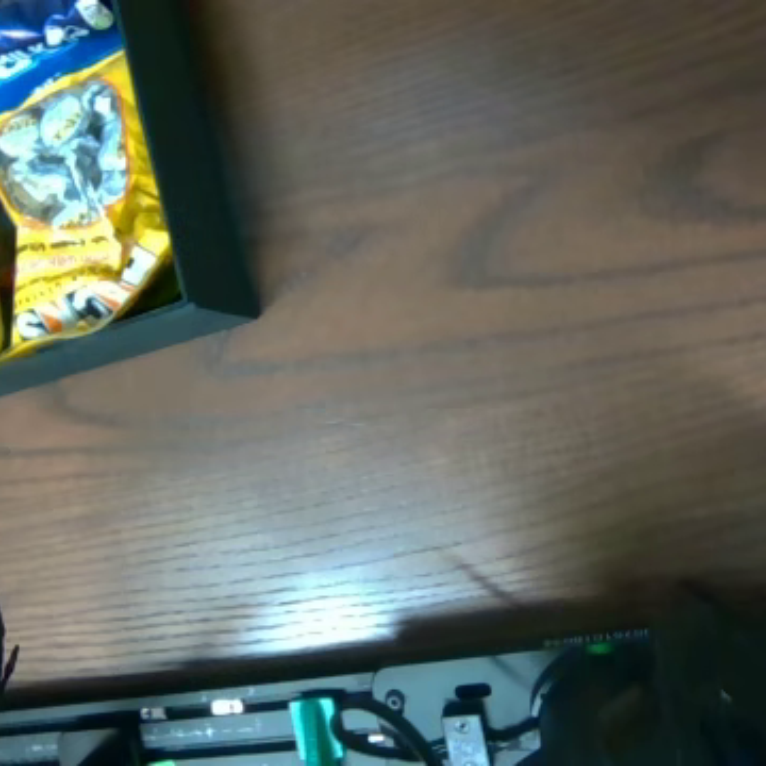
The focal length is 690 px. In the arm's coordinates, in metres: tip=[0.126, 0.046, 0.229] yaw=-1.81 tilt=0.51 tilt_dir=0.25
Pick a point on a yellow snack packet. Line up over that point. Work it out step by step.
Yellow snack packet: at (58, 152)
Spot straight below the gripper: (450, 461)
Offset right in the image ≈ -0.174 m
Offset up in the image ≈ 0.144 m
Image right, in the arm's axes = (cos(yaw), sin(yaw)) = (cos(-1.81), sin(-1.81)) = (-0.237, -0.972)
Image up, in the arm's axes = (-sin(yaw), cos(yaw)) = (0.972, -0.237)
Move = offset right × image right + offset up × image up = -0.174 × (-0.237, -0.972) + 0.144 × (0.972, -0.237) = (0.181, 0.135) m
Target = tip + move = (0.126, 0.046) + (0.181, 0.135) = (0.307, 0.181) m
Length of the move = √(0.181² + 0.135²) = 0.226 m
Lined up before moving (within 0.02 m)? 0.226 ≥ 0.02, so no
